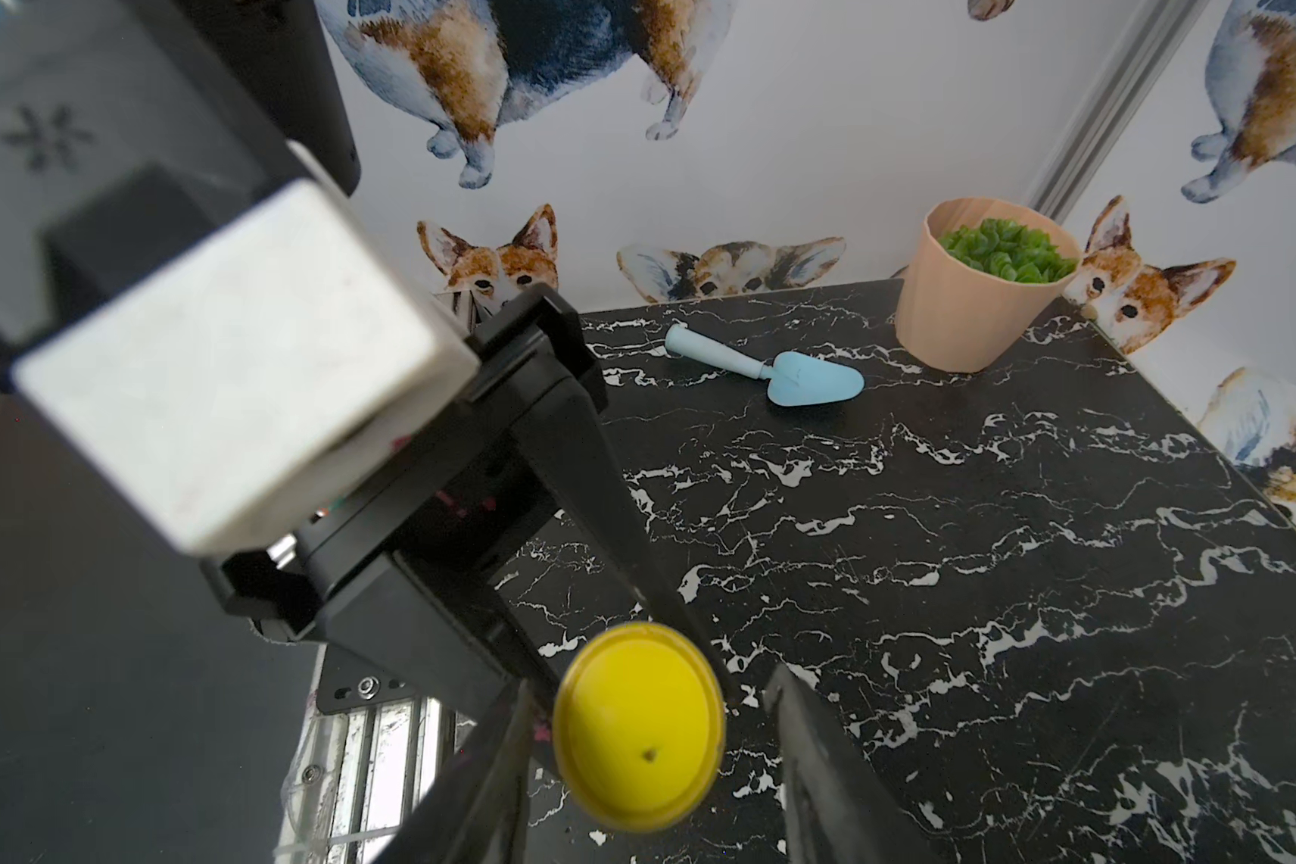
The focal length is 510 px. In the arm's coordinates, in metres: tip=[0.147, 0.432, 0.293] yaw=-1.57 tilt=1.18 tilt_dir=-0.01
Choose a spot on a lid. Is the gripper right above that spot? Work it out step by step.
Lid: at (638, 726)
Going straight down, the gripper lands at: (660, 705)
Error right in the image ≈ -0.004 m
Error up in the image ≈ -0.005 m
Image right, in the arm's axes = (cos(yaw), sin(yaw)) = (cos(-1.57), sin(-1.57)) = (0.001, -1.000)
Image up, in the arm's axes = (-sin(yaw), cos(yaw)) = (1.000, 0.001)
Move = error right × image right + error up × image up = -0.004 × (0.001, -1.000) + (-0.005) × (1.000, 0.001) = (-0.005, 0.004) m
Target = tip + move = (0.147, 0.432) + (-0.005, 0.004) = (0.142, 0.436) m
Length of the move = √((-0.005)² + 0.004²) = 0.006 m
Lined up (within 0.02 m)? 0.006 < 0.02, so yes
